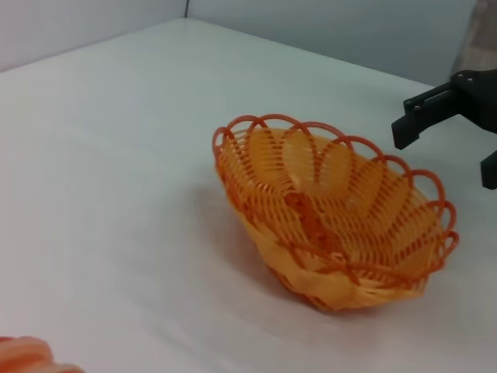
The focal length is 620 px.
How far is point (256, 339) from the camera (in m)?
0.301
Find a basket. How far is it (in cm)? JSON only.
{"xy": [332, 208], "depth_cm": 40.0}
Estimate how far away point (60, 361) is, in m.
0.266
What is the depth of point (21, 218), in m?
0.352
